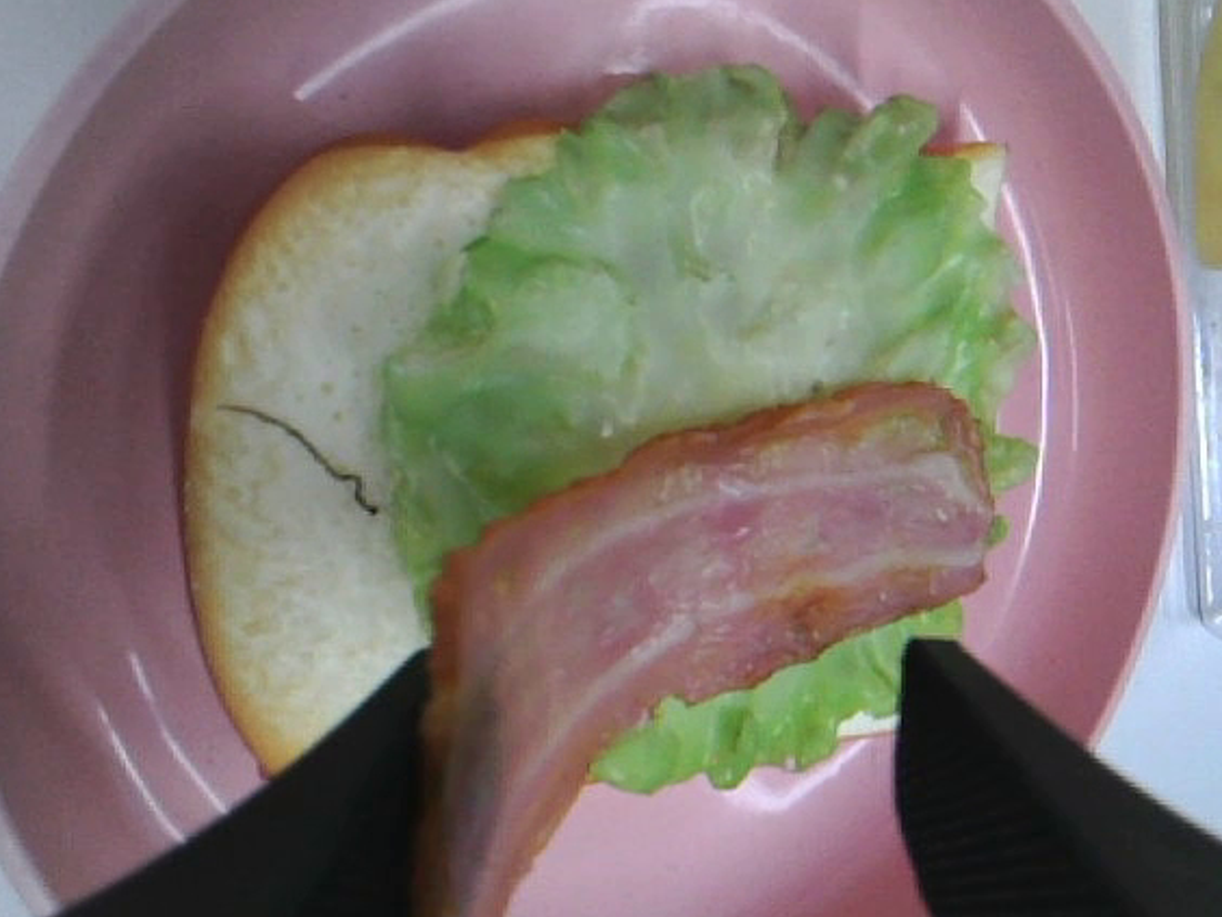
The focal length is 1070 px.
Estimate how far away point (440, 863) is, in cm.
10.2
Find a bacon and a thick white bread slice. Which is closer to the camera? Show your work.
Bacon: pixel (817, 549), depth ≈ 17.3 cm
Thick white bread slice: pixel (341, 267), depth ≈ 14.0 cm
Compare the depths: 14.0 < 17.3
Closer: thick white bread slice
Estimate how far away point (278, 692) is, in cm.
14.8
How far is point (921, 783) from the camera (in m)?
0.110
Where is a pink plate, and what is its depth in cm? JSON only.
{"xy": [768, 892], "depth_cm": 21.5}
